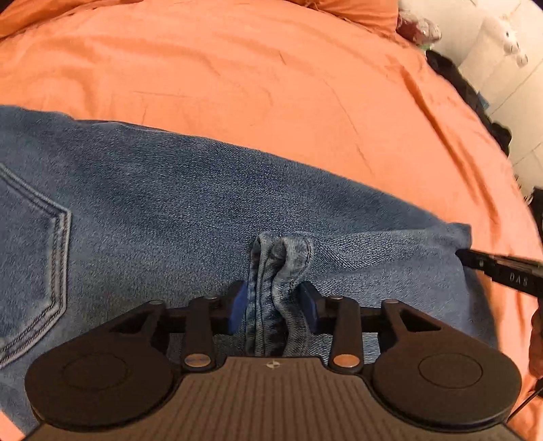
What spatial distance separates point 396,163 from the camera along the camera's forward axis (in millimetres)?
280

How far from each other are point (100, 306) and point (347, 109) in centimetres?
33.1

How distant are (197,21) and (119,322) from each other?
442mm

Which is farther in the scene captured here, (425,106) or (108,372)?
(425,106)

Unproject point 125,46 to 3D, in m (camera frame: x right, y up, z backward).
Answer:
(-0.198, 0.246, -0.236)

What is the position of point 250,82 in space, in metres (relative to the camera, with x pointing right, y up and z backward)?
(-0.024, 0.168, -0.259)

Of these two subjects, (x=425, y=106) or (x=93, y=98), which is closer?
(x=93, y=98)

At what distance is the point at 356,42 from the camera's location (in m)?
0.429

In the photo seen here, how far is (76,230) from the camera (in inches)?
5.18

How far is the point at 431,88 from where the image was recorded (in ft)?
1.489

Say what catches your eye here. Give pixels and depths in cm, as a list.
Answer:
- folded blue denim pants (169, 203): 15.2 cm

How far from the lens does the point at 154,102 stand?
0.690 ft

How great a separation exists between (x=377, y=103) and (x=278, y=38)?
0.633 ft

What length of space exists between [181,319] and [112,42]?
382mm

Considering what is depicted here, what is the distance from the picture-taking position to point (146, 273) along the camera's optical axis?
5.37 inches

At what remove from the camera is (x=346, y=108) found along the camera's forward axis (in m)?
0.292

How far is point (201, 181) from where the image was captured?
0.524 ft
